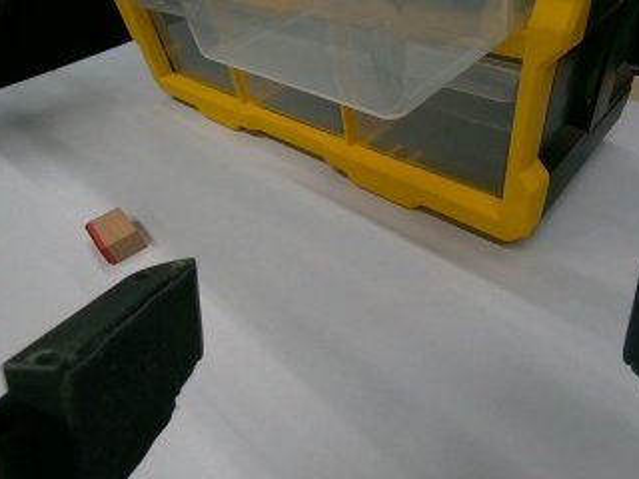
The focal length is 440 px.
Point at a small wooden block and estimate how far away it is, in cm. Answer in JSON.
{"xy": [112, 230], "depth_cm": 27.8}
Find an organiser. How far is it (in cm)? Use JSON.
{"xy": [498, 120], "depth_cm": 22.0}
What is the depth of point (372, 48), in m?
0.130
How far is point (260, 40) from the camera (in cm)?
16.0
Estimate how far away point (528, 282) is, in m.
0.239
